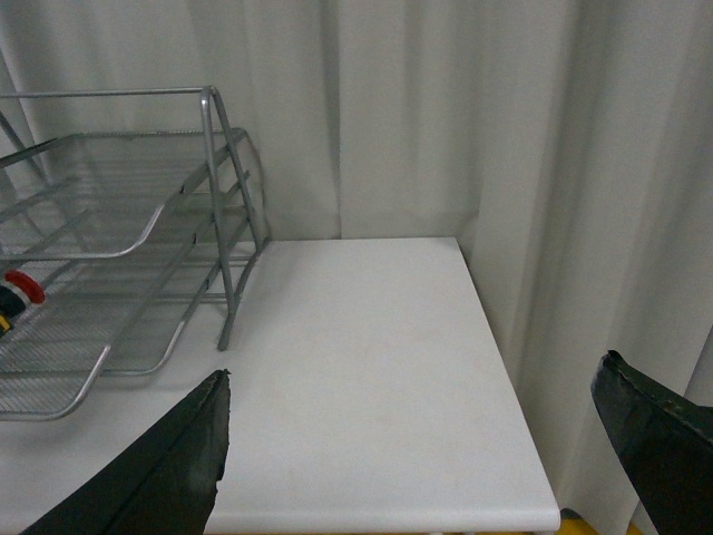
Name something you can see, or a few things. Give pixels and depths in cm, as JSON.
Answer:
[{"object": "rack", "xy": [213, 167], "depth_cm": 48.9}]

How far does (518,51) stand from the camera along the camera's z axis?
0.533 meters

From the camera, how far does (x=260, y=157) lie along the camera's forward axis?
0.654 meters

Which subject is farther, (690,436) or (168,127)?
(168,127)

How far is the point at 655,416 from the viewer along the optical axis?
79mm

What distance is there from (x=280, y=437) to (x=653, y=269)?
0.633 m

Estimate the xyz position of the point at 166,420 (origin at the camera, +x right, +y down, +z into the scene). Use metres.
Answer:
(-0.035, 0.027, 0.081)

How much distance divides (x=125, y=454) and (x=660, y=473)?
93mm

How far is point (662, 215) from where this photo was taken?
635 millimetres

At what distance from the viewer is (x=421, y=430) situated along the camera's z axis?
0.409 metres

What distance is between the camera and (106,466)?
0.228 feet

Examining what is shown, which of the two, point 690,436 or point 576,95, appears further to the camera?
point 576,95

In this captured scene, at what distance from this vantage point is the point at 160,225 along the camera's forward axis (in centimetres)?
38.9

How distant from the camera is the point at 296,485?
36.4 cm

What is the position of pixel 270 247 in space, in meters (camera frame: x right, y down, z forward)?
(-0.141, -0.041, 0.721)

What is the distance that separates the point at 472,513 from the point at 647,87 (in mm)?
528

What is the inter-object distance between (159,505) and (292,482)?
1.071 feet

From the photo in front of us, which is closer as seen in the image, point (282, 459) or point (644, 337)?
point (282, 459)
